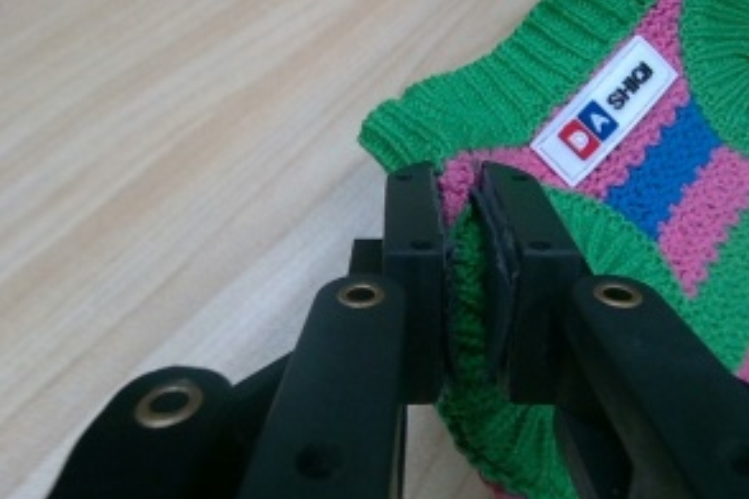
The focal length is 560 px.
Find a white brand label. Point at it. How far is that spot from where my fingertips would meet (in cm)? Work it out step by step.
Where the fingertips would meet: pixel (442, 195), depth ≈ 10.8 cm
White brand label: pixel (594, 120), depth ≈ 12.1 cm
Ahead = object depth - fingertip depth = 12.1 - 10.8 = 1.3 cm
Right of the fingertips ≈ 3.4 cm
Down from the fingertips ≈ -1.7 cm
Distance = √(ahead² + right² + down²) = √(1.3² + 3.4² + (-1.7)²) = 4.0 cm
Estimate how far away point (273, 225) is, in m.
0.152
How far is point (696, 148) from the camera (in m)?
0.126
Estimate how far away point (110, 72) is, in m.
0.183
